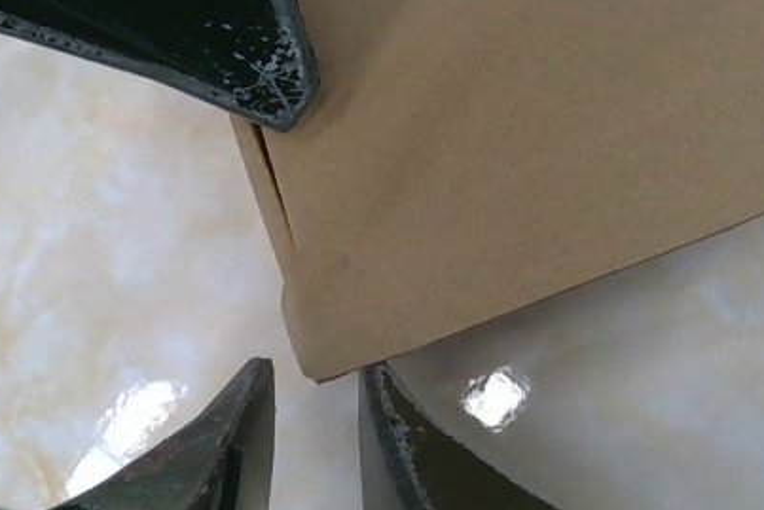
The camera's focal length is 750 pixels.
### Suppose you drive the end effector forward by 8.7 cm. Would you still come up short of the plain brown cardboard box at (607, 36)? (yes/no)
no

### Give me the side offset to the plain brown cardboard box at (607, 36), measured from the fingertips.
About 5.6 cm to the right, I think.

